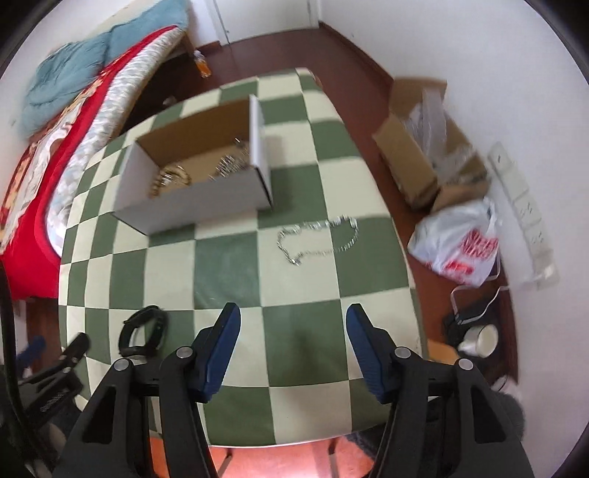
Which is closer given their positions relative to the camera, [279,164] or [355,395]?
[355,395]

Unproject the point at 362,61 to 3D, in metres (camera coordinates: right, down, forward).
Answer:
(0.456, -1.244, 1.058)

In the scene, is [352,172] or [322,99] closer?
[352,172]

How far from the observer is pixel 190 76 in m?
1.221

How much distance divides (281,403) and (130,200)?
0.942 feet

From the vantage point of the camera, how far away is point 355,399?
0.176 meters

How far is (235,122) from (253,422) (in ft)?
1.141

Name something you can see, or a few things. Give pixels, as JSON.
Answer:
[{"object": "silver chain", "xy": [318, 238]}, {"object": "beaded bracelet", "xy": [169, 180]}]

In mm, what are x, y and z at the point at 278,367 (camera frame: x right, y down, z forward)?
(-14, 112, 194)

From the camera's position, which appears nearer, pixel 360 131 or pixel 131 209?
pixel 131 209

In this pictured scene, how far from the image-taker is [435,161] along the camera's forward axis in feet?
2.141

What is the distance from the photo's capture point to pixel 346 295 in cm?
21.0

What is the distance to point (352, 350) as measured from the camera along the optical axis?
19.3 centimetres

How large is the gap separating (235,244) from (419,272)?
0.606m

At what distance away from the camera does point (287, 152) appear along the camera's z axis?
0.271 metres

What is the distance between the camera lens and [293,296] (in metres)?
0.215

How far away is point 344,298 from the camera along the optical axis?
0.209m

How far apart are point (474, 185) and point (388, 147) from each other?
1.016 feet
